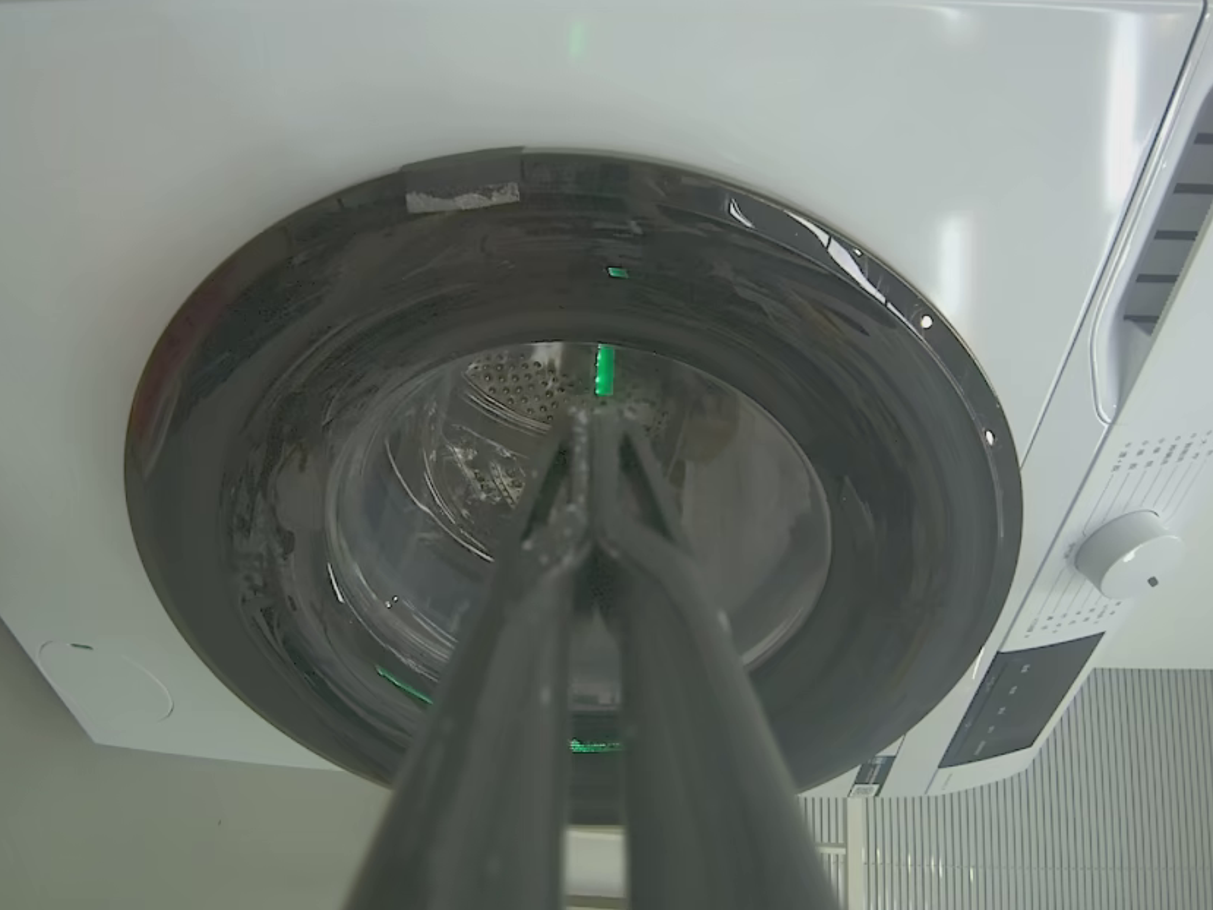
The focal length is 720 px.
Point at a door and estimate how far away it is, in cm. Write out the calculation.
Position in the image: (262, 381)
Edge pixels: (125, 460), (1018, 475)
Size in pixels = √((1018 − 125)² + (475 − 460)²) = 893 px
Physical size ≈ 46.0 cm
Depth = focal length × physical size / size in pixels = 720 × 46.0 / 893 = 37.1 cm
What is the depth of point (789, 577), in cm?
44.6
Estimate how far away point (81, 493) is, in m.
0.449
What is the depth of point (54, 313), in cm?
37.6
